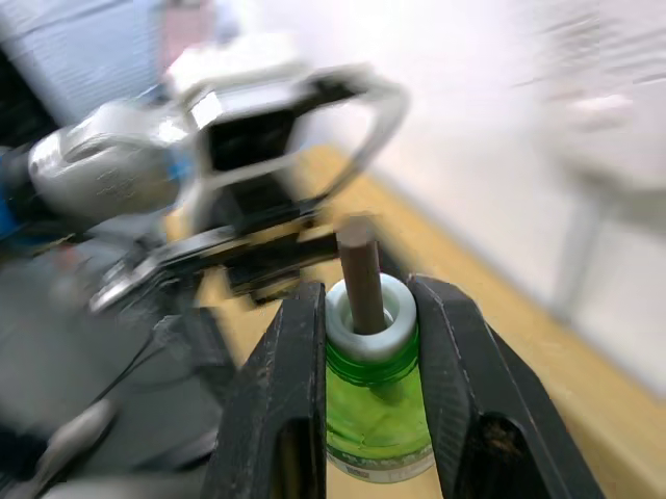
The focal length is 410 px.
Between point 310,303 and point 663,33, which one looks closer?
point 310,303

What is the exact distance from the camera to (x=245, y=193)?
19.4 centimetres

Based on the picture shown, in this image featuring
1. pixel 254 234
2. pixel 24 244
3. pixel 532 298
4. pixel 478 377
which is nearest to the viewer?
pixel 478 377

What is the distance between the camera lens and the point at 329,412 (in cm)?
9.4

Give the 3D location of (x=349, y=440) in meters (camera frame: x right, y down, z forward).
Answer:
(0.004, 0.044, 0.094)

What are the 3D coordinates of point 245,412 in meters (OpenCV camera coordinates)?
(-0.013, 0.025, 0.062)

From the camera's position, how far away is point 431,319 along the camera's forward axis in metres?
0.081

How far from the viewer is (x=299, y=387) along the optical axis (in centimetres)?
6.3

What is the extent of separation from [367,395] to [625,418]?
306 millimetres

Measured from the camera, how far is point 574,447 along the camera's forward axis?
5.7 centimetres

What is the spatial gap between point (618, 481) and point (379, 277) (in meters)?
0.299

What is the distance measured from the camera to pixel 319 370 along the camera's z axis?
2.62 inches

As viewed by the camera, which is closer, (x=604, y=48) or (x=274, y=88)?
(x=274, y=88)

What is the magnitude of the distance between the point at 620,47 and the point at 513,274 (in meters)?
0.248

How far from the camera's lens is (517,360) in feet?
0.220

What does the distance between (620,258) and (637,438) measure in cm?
12.7

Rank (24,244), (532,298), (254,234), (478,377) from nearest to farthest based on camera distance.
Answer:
(478,377) < (254,234) < (24,244) < (532,298)

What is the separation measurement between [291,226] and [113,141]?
126mm

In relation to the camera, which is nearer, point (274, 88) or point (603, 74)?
point (274, 88)

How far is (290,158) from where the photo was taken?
0.186m

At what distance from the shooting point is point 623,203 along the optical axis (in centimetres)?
26.5

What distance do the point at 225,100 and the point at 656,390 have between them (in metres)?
0.363

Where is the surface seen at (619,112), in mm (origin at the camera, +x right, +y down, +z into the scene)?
(152, -73, 212)
